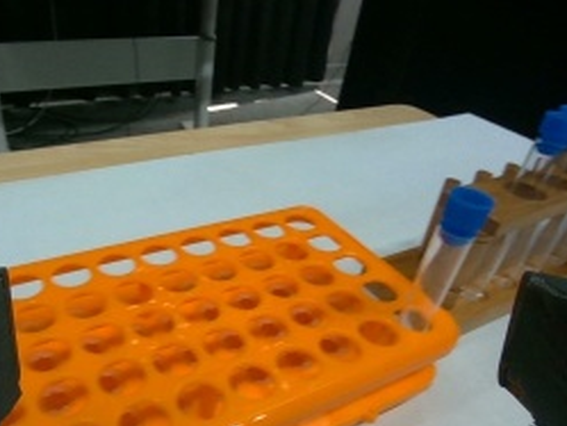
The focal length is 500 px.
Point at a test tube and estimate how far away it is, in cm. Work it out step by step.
Position in the image: (467, 208)
Edge pixels: (426, 249), (458, 265)
Apparent size = sqrt((458 - 426)^2 + (265 - 249)^2) = 36 px
Physical size ≈ 1.4 cm
Distance = focal length * physical size / apparent size = 500 * 1.4 / 36 = 19.4 cm
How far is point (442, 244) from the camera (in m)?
0.20
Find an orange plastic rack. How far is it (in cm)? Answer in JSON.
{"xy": [217, 345], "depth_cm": 21.1}
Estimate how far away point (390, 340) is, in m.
0.22
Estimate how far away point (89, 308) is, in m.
0.22
